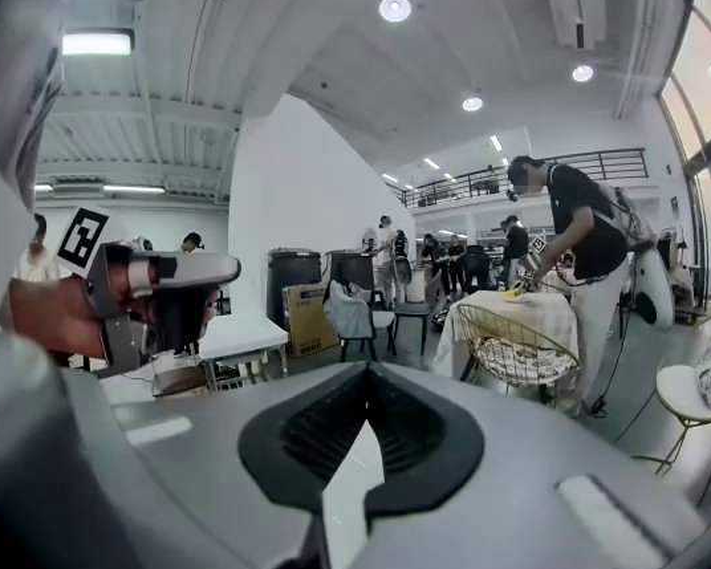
Could you estimate how far point (293, 166) is from the camera? -> 2.33 metres
Point (292, 157): more than 5.2 metres from the lens or not? -> no
What depth does the camera see point (519, 377) at? -> 0.54 metres
how far away is point (356, 186) from the camera in this shot -> 3.27 metres
depth of point (353, 268) relative to point (291, 361), how much more -> 0.84 metres
